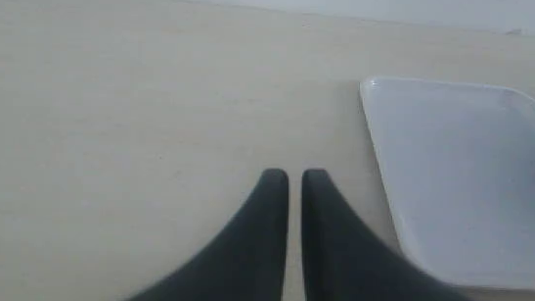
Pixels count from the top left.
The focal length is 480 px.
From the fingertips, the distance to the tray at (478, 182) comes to 32.7 centimeters.
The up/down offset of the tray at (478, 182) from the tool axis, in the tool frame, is 14.3 centimeters down.
